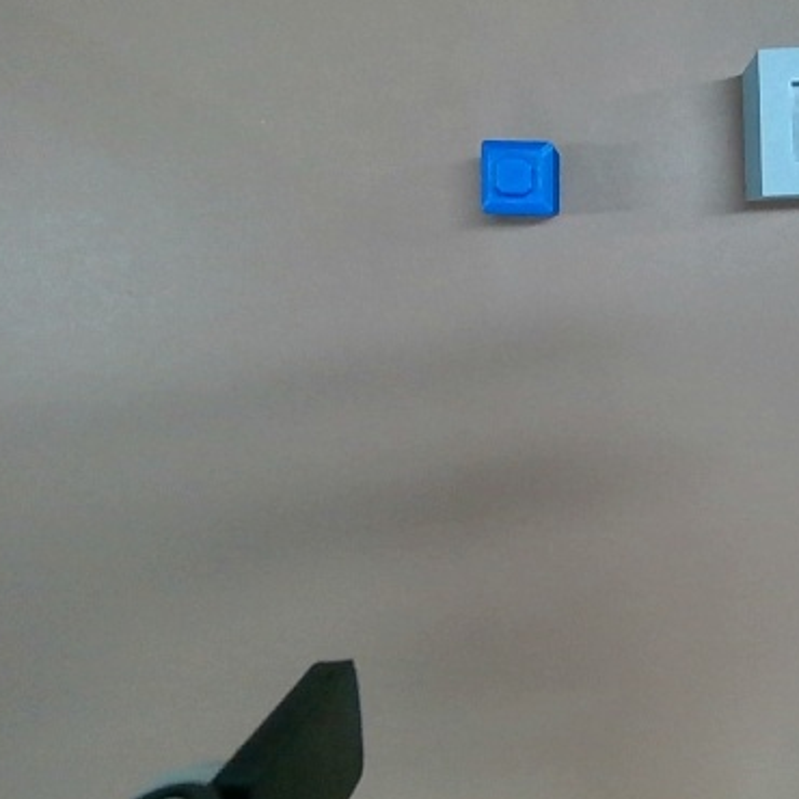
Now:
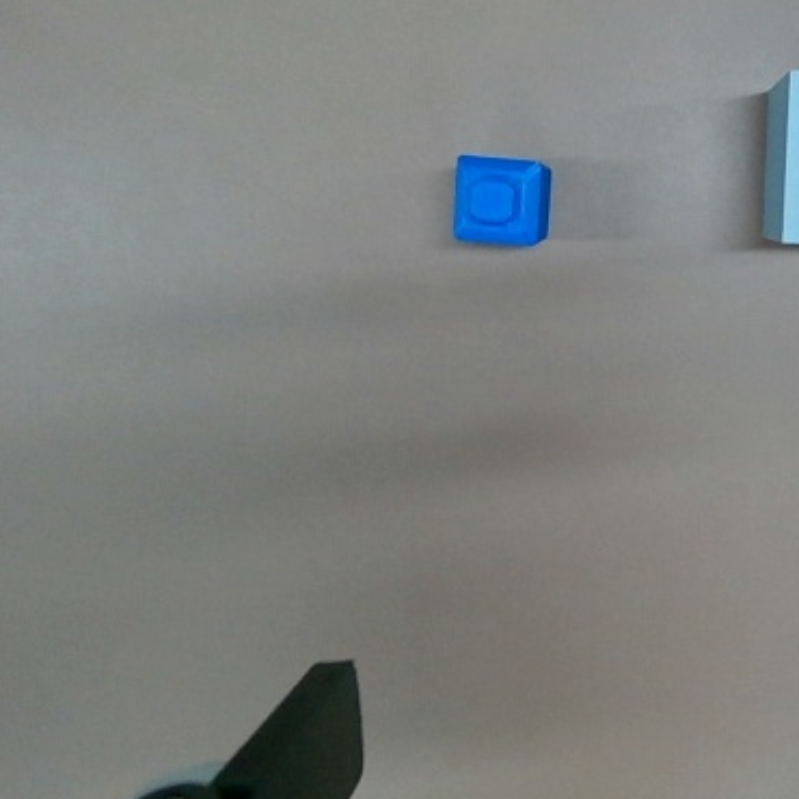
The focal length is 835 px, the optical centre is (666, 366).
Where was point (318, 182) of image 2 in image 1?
[358, 178]
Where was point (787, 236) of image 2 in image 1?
[766, 189]
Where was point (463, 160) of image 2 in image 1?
[486, 145]
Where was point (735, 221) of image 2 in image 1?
[721, 187]
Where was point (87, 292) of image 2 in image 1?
[162, 288]
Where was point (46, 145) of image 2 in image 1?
[122, 163]
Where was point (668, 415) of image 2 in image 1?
[675, 362]
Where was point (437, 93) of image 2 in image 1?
[457, 95]
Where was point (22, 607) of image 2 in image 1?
[116, 574]
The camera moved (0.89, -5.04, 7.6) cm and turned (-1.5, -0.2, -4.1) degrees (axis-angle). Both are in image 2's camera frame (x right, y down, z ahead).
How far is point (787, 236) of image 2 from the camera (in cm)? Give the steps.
In image 1: (766, 189)
Lens distortion: small
Corrected for the turn = (766, 189) rotated by (1.5, 0.2, 4.1) degrees = (783, 174)
Shift in y = 174 - 236 = -62 px
Pixels from centre = 174 - 366 = -192 px
Depth = (focal length × move down - pixels from centre × move ahead) / shift = (835 × (-5.04) - (-192) × 7.6) / (-62) = (-4208.4 - (-1459.2)) / (-62) = -2749.2 / (-62) = 44.3 cm
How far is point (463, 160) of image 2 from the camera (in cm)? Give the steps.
In image 1: (486, 145)
Lens distortion: small
Corrected for the turn = (486, 145) rotated by (1.5, 0.2, 4.1) degrees = (505, 109)
Shift in y = 109 - 160 = -51 px
Pixels from centre = 109 - 366 = -257 px
Depth = (focal length × move down - pixels from centre × move ahead) / shift = (835 × (-5.04) - (-257) × 7.6) / (-51) = (-4208.4 - (-1953.2)) / (-51) = -2255.2 / (-51) = 44.2 cm
